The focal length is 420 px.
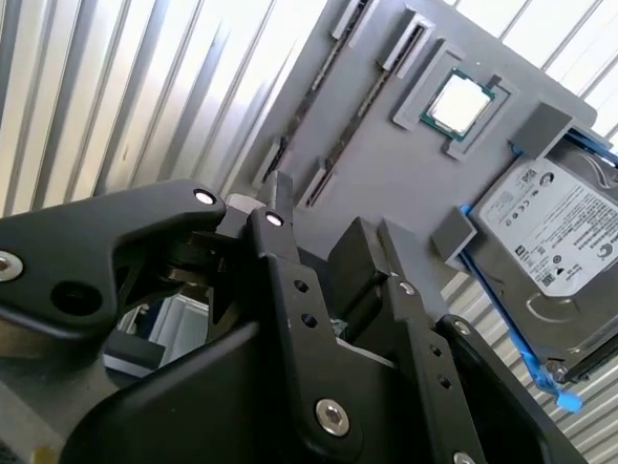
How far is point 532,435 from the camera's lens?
0.087 metres

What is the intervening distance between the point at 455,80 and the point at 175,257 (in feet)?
0.773

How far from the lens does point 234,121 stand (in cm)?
29.5

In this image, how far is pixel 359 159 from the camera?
1.004ft

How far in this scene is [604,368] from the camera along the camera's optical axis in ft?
1.468

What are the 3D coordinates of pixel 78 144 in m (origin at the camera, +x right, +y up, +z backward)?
(-0.171, 0.065, -0.301)

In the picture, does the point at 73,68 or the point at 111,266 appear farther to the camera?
the point at 73,68

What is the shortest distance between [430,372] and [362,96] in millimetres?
232

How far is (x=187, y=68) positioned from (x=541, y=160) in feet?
0.809

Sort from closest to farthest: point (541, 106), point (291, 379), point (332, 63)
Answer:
1. point (291, 379)
2. point (332, 63)
3. point (541, 106)

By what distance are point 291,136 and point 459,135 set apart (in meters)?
0.117

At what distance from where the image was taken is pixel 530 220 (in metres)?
0.269

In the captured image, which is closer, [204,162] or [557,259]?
[557,259]

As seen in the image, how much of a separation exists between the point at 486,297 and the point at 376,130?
19.9 centimetres

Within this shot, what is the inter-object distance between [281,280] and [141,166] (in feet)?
0.861

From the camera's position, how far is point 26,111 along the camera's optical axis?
0.946 ft

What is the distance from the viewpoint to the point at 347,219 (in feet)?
1.092

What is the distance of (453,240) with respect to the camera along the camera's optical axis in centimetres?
31.3

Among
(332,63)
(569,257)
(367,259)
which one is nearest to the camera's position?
(367,259)

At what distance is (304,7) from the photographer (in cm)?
25.9

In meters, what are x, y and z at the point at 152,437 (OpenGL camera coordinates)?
(-0.021, -0.027, -0.054)

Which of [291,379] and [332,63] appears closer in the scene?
[291,379]

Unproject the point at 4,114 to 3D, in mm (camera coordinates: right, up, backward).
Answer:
(-218, 84, -289)
